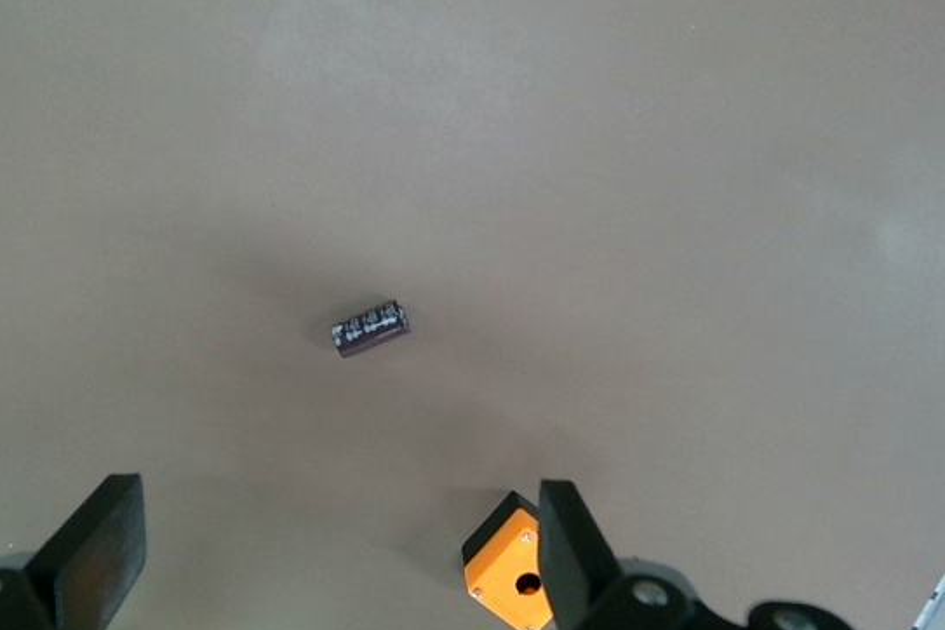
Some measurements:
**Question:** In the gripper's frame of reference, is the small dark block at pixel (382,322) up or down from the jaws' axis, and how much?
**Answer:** Down: 1.8 inches.

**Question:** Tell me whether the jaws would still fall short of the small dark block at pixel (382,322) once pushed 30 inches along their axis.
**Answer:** No.

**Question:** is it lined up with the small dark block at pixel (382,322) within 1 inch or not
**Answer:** No.

